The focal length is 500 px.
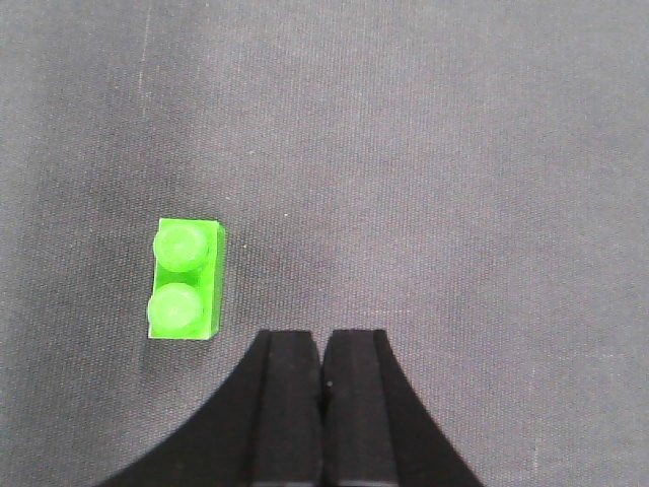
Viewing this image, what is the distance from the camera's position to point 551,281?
30.5 cm

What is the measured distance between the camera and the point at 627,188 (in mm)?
322

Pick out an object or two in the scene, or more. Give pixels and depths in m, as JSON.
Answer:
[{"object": "green two-stud block", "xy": [186, 278], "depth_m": 0.251}]

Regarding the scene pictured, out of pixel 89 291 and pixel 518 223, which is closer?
pixel 89 291

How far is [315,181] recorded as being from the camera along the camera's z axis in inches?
11.81

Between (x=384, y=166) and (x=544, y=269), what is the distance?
115 mm

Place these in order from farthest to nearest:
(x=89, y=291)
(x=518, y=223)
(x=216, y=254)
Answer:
(x=518, y=223) → (x=89, y=291) → (x=216, y=254)

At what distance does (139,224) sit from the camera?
0.951 feet

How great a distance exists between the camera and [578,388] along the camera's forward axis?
0.971 feet

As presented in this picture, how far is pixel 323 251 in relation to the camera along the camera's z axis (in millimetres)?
295

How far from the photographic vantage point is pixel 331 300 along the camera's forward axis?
291 mm

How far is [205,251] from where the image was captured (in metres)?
0.24

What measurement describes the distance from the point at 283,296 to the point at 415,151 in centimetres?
11.9

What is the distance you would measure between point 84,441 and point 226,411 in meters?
0.23

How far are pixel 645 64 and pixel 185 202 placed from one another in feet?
1.03

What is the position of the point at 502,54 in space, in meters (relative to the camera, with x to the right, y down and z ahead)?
(0.122, -0.107, 0.324)

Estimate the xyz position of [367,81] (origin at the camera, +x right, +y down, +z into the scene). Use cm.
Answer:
(3.4, -8.6, 31.0)

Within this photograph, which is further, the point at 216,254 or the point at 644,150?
the point at 644,150
